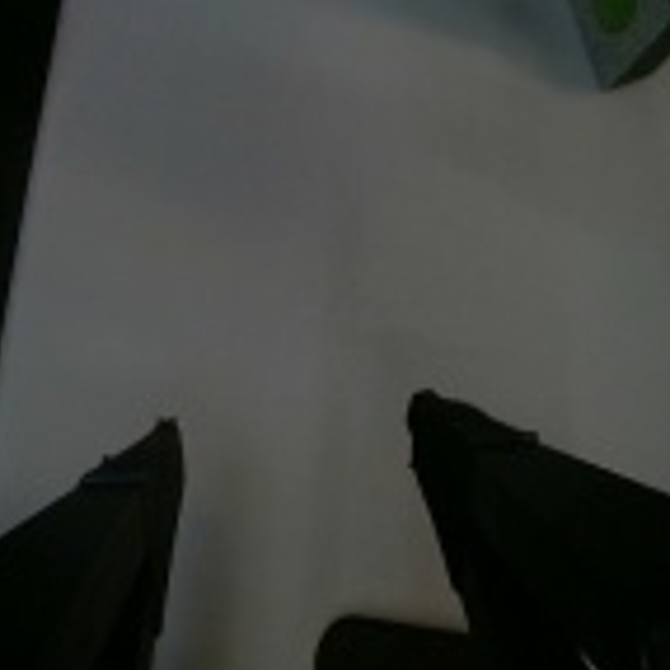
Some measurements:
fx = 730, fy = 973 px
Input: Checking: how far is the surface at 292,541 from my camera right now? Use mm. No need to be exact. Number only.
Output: 198
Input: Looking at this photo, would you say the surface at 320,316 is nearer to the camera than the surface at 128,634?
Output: No
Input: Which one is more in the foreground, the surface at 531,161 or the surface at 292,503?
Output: surface at 292,503
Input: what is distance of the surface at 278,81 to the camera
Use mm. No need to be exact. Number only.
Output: 224
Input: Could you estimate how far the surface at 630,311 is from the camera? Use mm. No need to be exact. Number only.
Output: 238
